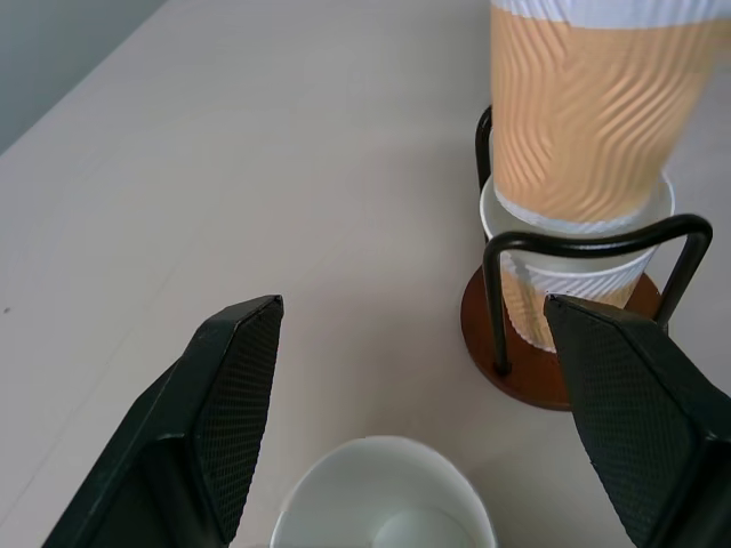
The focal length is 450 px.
1. Please tell me whether the spot at 624,365 or the spot at 571,383 is farther from the camera.
the spot at 571,383
2. I need to know which of the spot at 208,360 and the spot at 648,107 is farther from the camera.
the spot at 648,107
3. Range to the spot at 248,429? Don't use digits.
eight centimetres
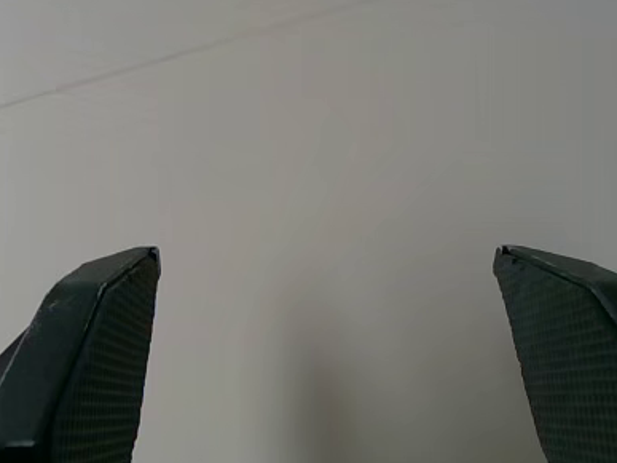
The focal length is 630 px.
4. Please tell me whether the spot at 150,63 or the spot at 70,390 is farther from the camera.
the spot at 150,63
5. I need to know which of the spot at 117,318 and the spot at 343,443 is farther from the camera.
the spot at 343,443
6. Range to the spot at 23,344? Don't use digits.
six centimetres
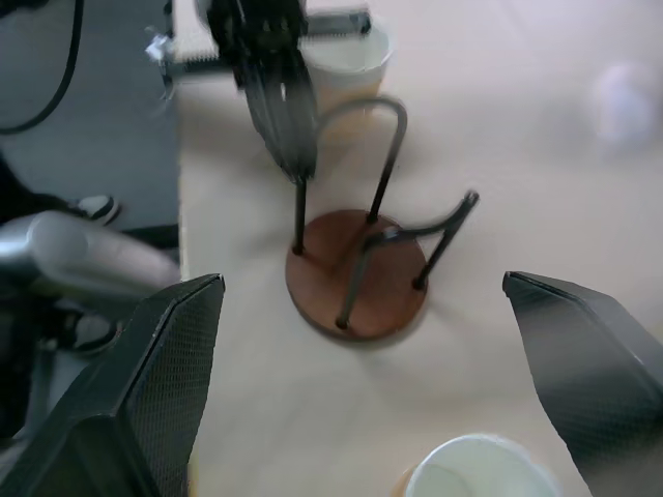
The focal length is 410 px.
7. Please tell me whether the spot at 455,147 or the spot at 529,55 is farther from the camera.
the spot at 529,55
8. Range to the spot at 491,154? Don't use digits.
thirty-six centimetres
